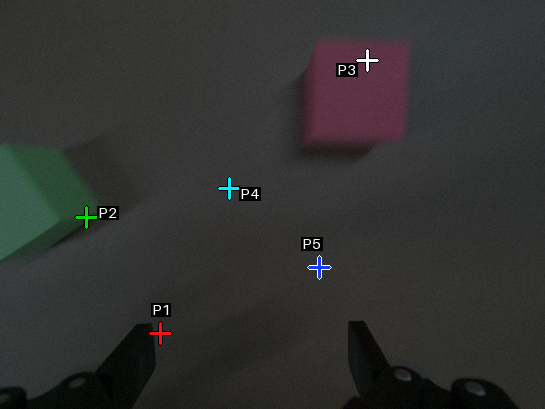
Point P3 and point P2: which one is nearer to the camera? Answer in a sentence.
Comparing point P3 and point P2, the smaller distance from the camera belongs to point P3.
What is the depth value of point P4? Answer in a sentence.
Point P4 lies at roughly 27.4cm from the camera.
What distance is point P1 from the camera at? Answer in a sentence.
The camera's distance to point P1 comes out to 28.6cm.
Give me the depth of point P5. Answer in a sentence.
In camera coordinates, point P5 has a depth of 28.1cm.
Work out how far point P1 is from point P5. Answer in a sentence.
Between point P1 and point P5, the distance is 15.0cm.
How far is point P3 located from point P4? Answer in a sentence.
The Euclidean distance from point P3 to point P4 measures 14.1cm.
